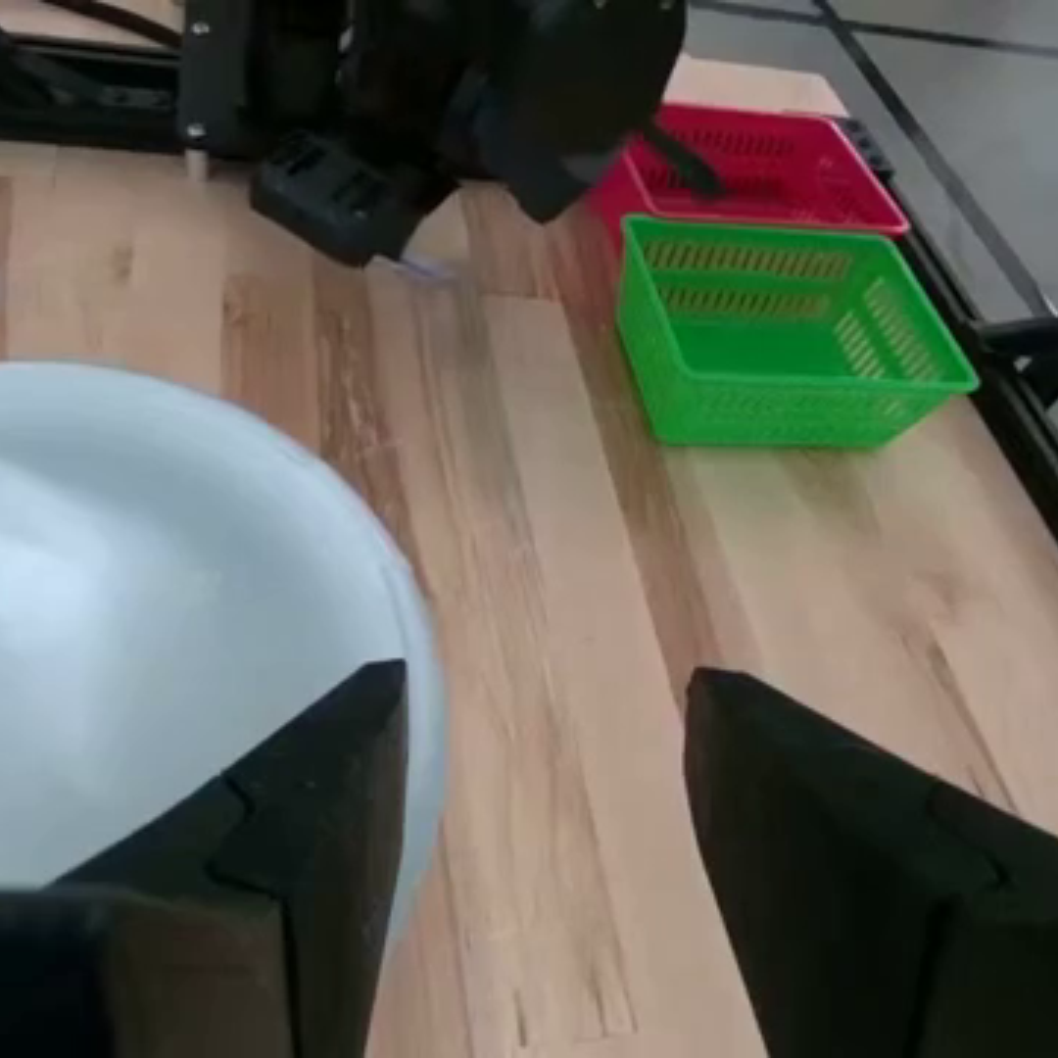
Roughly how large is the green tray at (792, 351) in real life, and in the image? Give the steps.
Real size: about 15.9 cm
Edge pixels: (620, 328), (949, 339)
Size in the image = sqrt((949 - 620)^2 + (339 - 328)^2) = 329 px
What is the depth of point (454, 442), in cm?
43.4
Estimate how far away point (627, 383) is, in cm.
48.0
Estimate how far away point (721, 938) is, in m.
0.321
